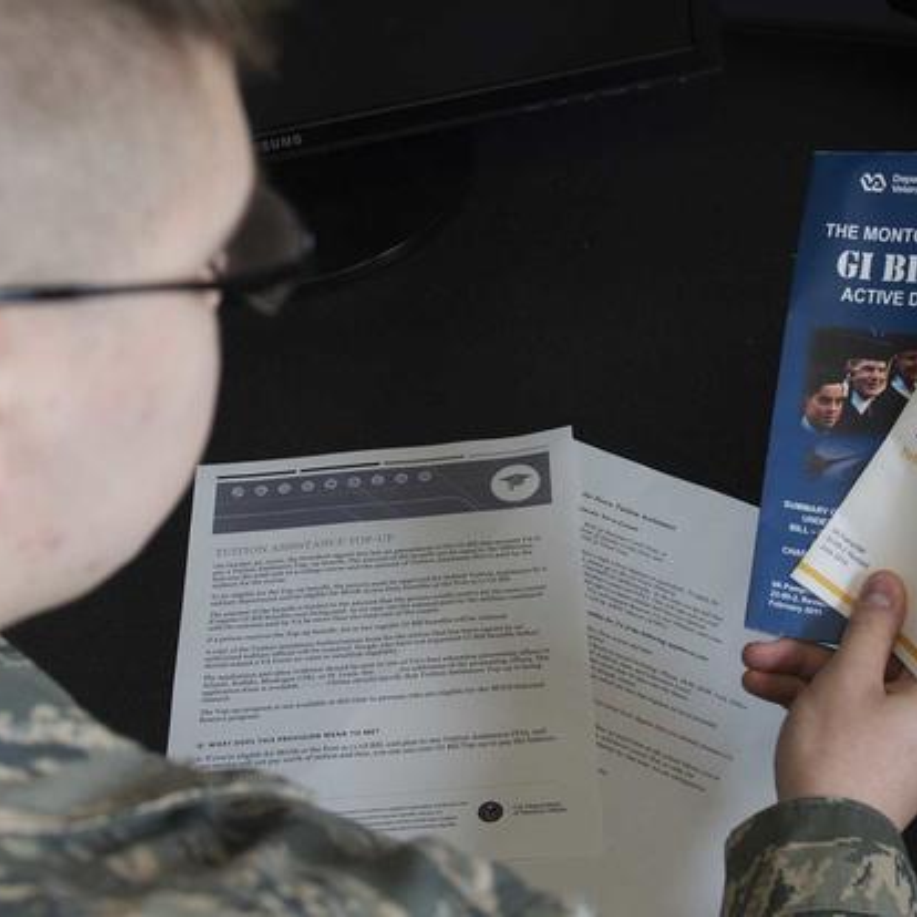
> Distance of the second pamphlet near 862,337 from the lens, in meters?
About 0.908 m
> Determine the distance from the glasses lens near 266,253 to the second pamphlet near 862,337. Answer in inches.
About 10.9 in
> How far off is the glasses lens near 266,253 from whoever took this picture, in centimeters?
About 76.2 cm
